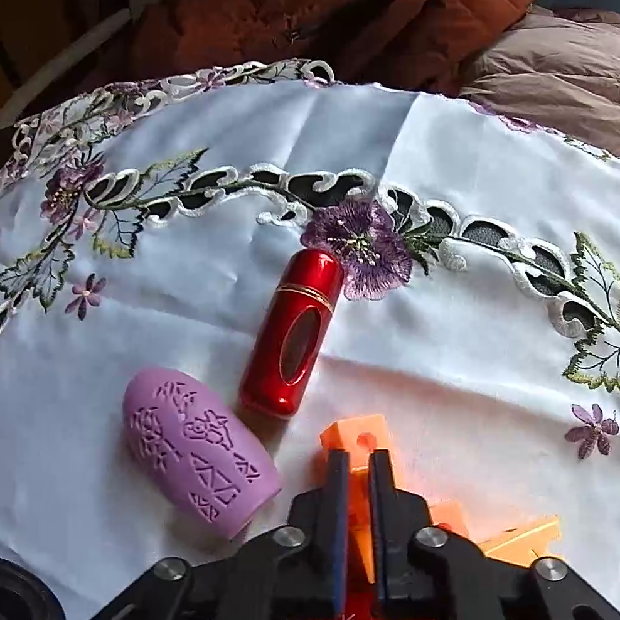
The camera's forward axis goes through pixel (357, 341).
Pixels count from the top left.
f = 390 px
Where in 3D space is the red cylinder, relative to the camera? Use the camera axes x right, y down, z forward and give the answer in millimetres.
(-23, -15, 150)
